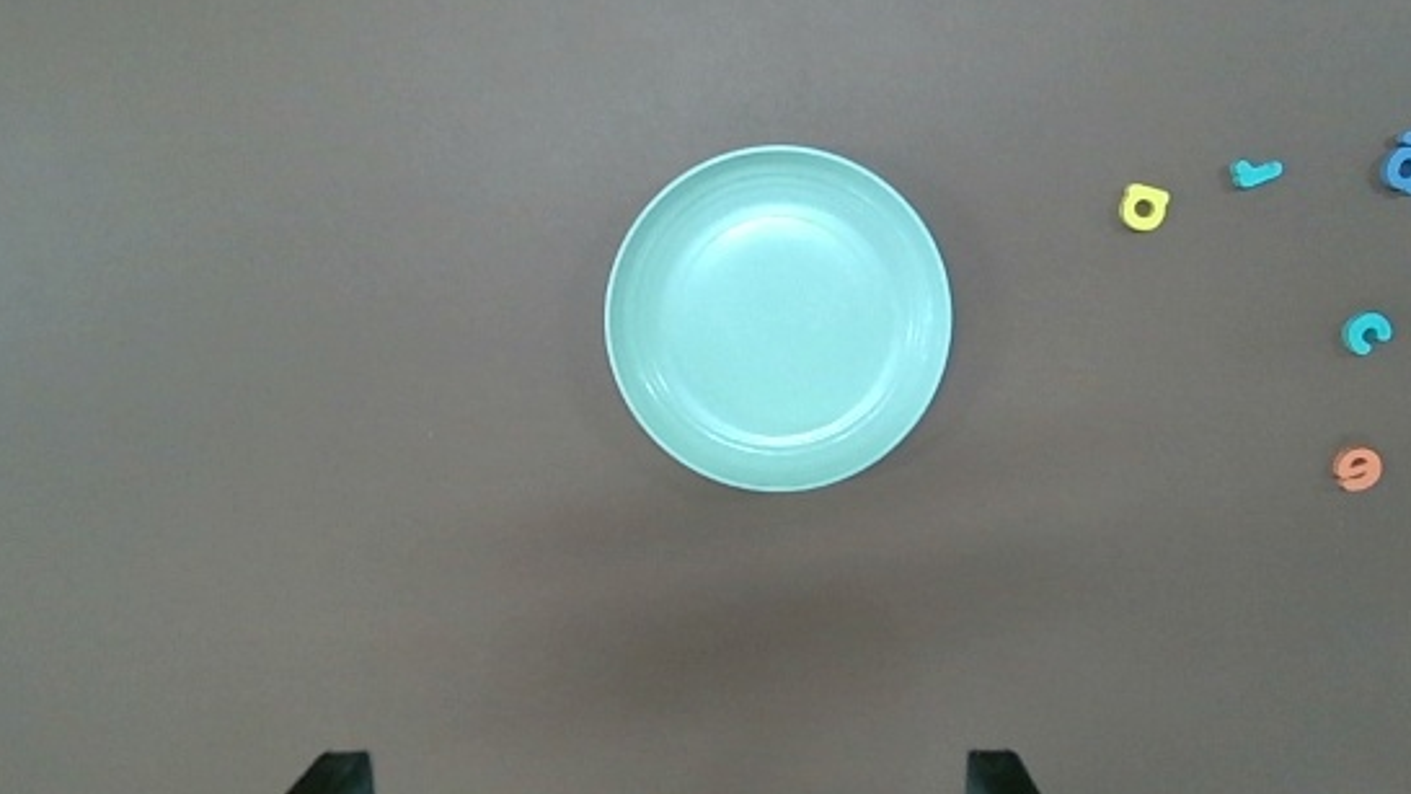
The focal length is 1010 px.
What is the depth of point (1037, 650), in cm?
62.3
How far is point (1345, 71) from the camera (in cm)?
56.7
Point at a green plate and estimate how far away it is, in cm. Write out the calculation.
Pixel: (776, 319)
Edges: (657, 197), (900, 441)
Apparent span = √((900 - 657)² + (441 - 197)²) = 344 px
Physical span ≈ 19.7 cm
Distance = focal length × physical span / apparent span = 1010 × 19.7 / 344 = 57.8 cm
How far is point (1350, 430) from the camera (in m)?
0.60
